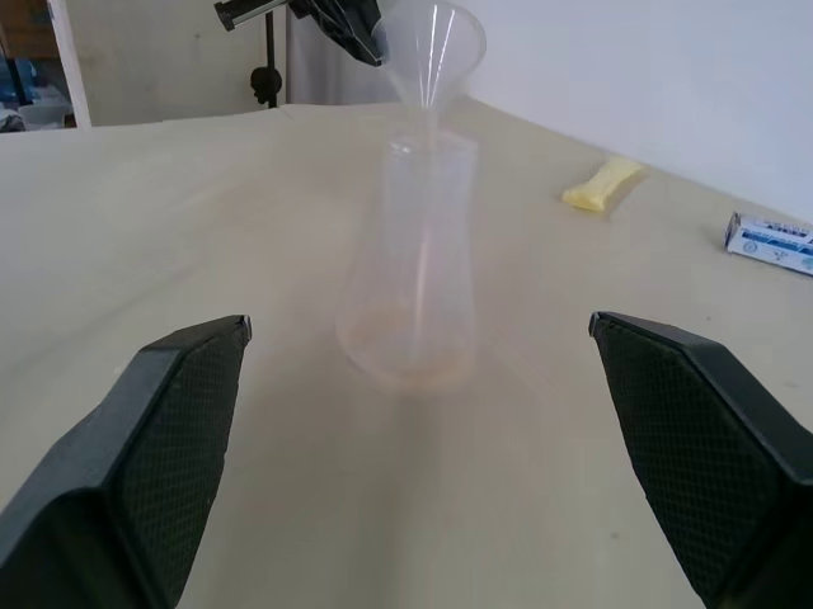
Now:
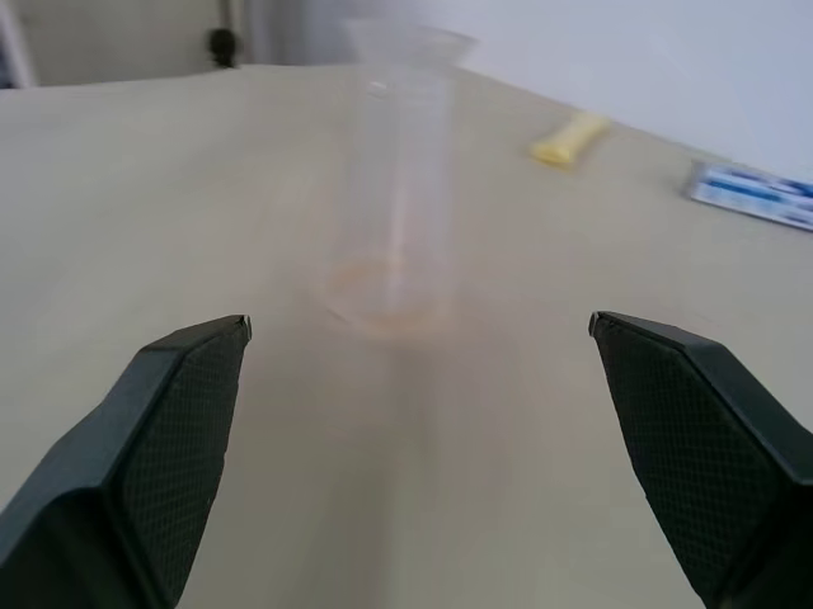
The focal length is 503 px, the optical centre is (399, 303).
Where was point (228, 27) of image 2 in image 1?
[269, 66]
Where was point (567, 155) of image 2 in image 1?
[599, 202]
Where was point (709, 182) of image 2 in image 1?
[745, 234]
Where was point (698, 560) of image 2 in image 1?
on the gripper
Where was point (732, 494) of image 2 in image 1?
on the gripper
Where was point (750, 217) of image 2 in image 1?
[791, 272]
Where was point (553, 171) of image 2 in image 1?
[584, 219]
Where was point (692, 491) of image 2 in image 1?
on the gripper
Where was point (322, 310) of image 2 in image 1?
[341, 361]
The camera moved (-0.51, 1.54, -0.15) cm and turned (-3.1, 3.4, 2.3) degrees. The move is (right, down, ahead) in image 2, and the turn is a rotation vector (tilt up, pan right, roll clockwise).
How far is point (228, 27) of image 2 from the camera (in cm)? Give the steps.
In image 1: (269, 66)
Lens distortion: small
With the camera's turn undone = (269, 66) rotated by (3.1, -3.4, -2.3) degrees = (222, 33)
Parallax in x = 222 - 228 = -6 px, too small to triangulate
Estimated depth ~ 85.4 cm
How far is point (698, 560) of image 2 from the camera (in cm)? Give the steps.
In image 1: it moves with the camera, so can't triangulate
Estimated depth ~ 6.8 cm
